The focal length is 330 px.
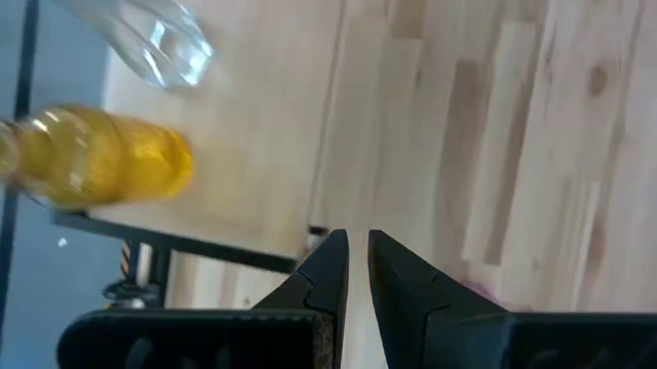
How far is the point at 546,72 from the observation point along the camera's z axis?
1.218 feet

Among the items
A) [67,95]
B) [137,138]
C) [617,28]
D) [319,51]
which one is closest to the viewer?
[137,138]

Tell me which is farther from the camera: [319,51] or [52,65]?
[52,65]

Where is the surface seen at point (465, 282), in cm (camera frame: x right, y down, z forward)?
(15.9, 11.2, 39.0)

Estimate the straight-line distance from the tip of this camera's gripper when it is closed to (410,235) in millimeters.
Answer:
303

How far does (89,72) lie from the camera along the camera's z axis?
4.576 ft

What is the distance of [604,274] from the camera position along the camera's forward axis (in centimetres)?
36.8

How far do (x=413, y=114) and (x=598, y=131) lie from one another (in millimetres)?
204

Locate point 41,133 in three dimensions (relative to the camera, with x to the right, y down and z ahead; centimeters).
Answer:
(-15.3, -2.8, 17.4)

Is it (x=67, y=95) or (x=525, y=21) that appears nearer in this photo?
(x=525, y=21)

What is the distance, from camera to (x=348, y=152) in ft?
1.332

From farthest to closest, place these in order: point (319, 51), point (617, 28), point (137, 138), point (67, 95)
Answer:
point (67, 95) > point (617, 28) > point (319, 51) > point (137, 138)

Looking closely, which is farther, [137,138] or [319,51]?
[319,51]

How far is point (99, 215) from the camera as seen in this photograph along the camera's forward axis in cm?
28.5

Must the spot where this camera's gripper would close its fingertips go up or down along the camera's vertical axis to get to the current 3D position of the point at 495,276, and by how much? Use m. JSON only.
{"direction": "down", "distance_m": 0.085}

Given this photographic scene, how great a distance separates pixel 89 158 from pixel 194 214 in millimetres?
102

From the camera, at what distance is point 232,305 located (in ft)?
1.416

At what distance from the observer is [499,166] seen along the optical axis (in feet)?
1.251

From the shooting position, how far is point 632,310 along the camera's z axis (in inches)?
14.34

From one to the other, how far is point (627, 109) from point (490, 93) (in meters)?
0.145

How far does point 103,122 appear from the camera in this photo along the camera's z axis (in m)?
0.196

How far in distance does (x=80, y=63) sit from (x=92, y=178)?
1.612m

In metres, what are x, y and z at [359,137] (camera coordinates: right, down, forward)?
(0.035, -0.060, 0.404)

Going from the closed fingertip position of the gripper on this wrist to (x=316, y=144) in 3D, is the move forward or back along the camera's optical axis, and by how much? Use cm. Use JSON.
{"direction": "forward", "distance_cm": 15.3}

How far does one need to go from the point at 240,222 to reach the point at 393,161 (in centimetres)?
20.4

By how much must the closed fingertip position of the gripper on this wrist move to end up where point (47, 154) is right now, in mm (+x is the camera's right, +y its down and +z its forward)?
(-160, -37, 64)

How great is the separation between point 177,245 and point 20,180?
10.1 centimetres
